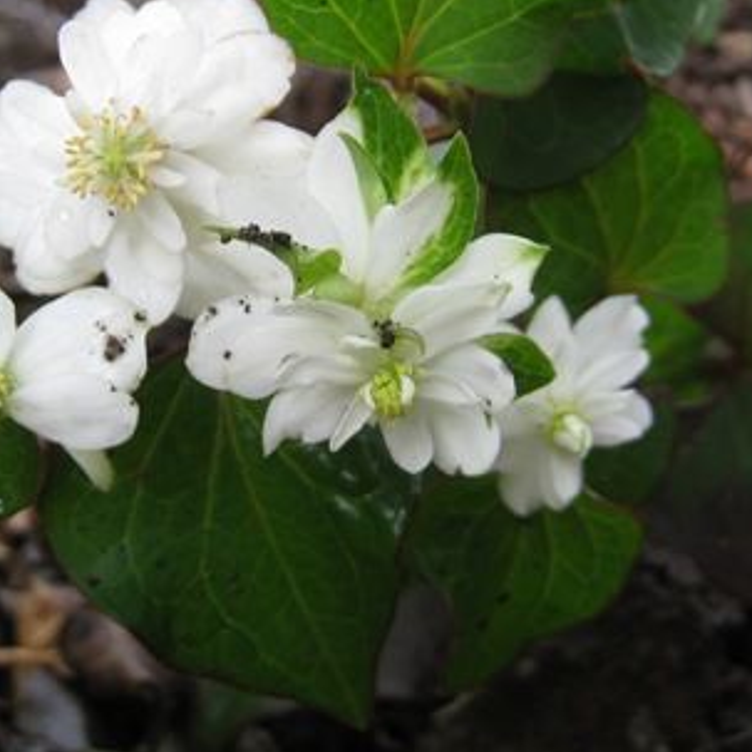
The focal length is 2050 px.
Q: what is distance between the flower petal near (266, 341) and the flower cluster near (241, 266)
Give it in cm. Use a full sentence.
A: The vector from the flower petal near (266, 341) to the flower cluster near (241, 266) has a length of 1.1cm.
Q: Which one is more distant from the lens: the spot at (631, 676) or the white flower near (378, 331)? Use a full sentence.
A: Of the spot at (631, 676) and the white flower near (378, 331), the one sitting further away is the spot at (631, 676).
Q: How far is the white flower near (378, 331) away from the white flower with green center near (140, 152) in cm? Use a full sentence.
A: The white flower near (378, 331) and the white flower with green center near (140, 152) are 3.0cm apart.
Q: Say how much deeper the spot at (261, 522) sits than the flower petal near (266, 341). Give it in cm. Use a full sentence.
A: The range offset of the spot at (261, 522) beyond the flower petal near (266, 341) is 2.9cm.
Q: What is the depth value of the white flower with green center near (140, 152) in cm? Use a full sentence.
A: Along the camera's viewing axis, the white flower with green center near (140, 152) is 20.2cm out.
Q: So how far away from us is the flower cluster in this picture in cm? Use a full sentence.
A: The flower cluster has a depth from the camera of 20.3cm.
